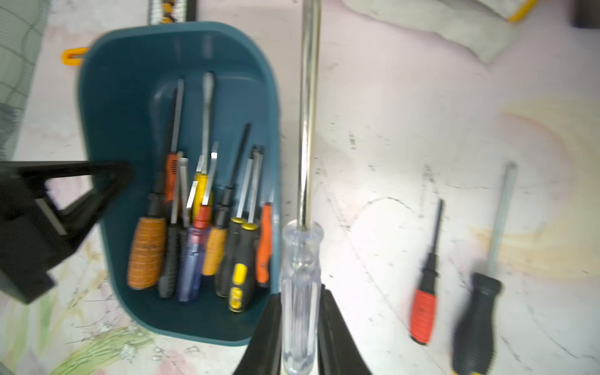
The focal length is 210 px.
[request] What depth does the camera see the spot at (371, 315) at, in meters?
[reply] The estimated depth of the spot at (371, 315) from the camera is 0.214 meters.
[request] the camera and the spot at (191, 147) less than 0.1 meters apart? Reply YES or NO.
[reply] NO
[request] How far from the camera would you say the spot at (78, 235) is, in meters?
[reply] The spot at (78, 235) sits 0.151 meters from the camera.
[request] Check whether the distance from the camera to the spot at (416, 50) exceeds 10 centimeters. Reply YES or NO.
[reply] YES
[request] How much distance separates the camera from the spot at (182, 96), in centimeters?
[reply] In this image, the depth of the spot at (182, 96) is roughly 21.9 centimeters.
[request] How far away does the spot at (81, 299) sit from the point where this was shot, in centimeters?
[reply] From the lens, the spot at (81, 299) is about 31.2 centimeters away.
